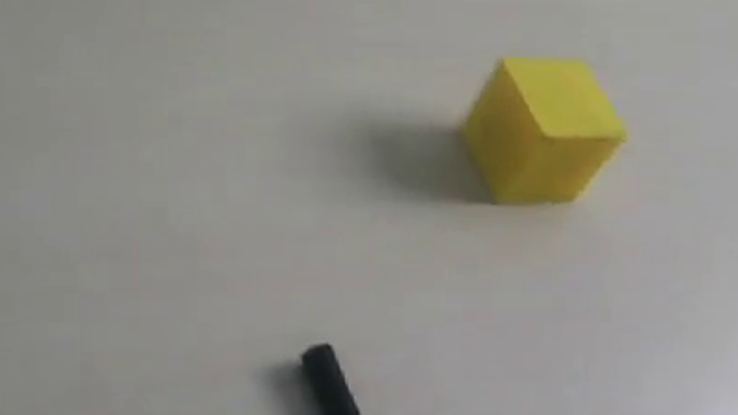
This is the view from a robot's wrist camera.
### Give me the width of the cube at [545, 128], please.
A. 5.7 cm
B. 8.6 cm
B

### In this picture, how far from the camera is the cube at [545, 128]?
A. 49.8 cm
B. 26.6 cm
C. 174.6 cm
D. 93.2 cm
A

